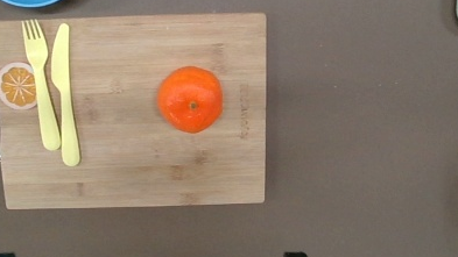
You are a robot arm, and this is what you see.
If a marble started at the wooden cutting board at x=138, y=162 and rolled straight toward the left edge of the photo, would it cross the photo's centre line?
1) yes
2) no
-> 2) no
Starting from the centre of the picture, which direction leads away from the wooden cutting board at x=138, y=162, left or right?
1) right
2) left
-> 1) right
